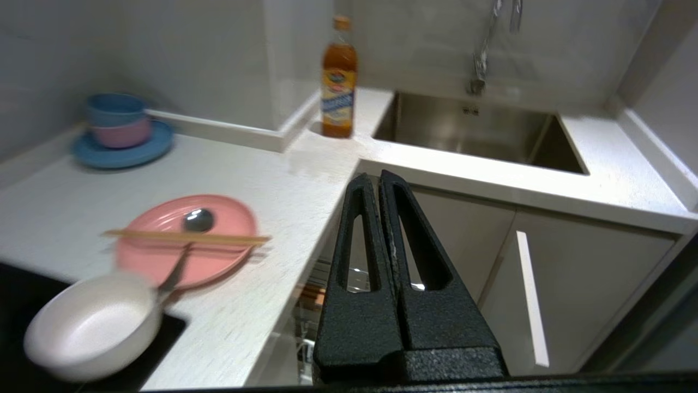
Operator: How far does the camera sit from the metal spoon at [197, 220]?
(A) 46.6in
(B) 94.2in
(C) 23.0in
(D) 11.4in
Robot: (C)
Operator: Taking depth into account, what's the distance between the light-wood chopsticks at [185, 237] and the spot at [94, 273]?
(A) 11.5in
(B) 5.3in
Robot: (B)
Operator: Guess how far the spot at [63, 233] is from the lens.
(A) 14.7in
(B) 34.6in
(C) 22.6in
(D) 9.6in
Robot: (C)
Operator: The oval pink plate at [212, 262] — depth?
(A) 12.4in
(B) 20.5in
Robot: (B)
Operator: Using depth, how far is the cream-white bowl at [90, 327] from the spot at [63, 233]?
(A) 6.0in
(B) 3.8in
(C) 2.4in
(D) 9.4in
Robot: (D)
Operator: Note to self: check how much farther the spot at [437, 125] is from the camera than the cream-white bowl at [90, 327].
(A) 44.2in
(B) 30.7in
Robot: (B)
